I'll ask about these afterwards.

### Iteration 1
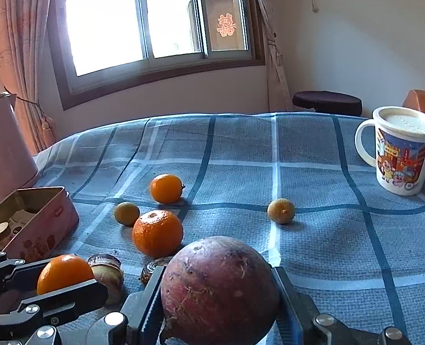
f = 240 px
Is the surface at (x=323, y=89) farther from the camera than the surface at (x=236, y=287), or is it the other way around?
surface at (x=323, y=89)
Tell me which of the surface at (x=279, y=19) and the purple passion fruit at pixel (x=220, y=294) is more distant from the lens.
surface at (x=279, y=19)

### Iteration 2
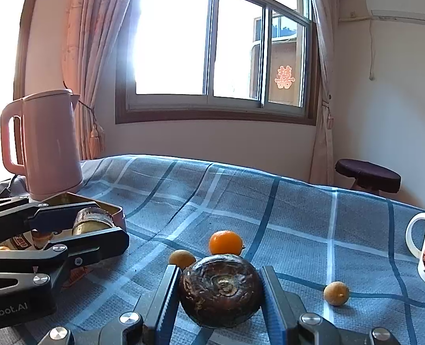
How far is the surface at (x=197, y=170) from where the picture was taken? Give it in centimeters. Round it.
46
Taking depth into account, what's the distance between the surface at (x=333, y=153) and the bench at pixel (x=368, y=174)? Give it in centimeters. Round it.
77
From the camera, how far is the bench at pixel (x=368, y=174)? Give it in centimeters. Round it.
162
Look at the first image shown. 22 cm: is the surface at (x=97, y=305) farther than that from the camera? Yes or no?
no
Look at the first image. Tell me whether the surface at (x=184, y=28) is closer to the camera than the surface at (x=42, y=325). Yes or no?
no
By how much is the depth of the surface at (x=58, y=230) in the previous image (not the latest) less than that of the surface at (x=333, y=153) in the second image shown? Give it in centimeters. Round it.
211
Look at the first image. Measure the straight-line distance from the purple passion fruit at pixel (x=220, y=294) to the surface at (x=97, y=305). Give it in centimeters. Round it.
8
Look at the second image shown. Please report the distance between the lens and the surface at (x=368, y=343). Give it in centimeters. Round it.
5
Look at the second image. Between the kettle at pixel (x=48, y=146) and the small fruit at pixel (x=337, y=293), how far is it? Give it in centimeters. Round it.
54
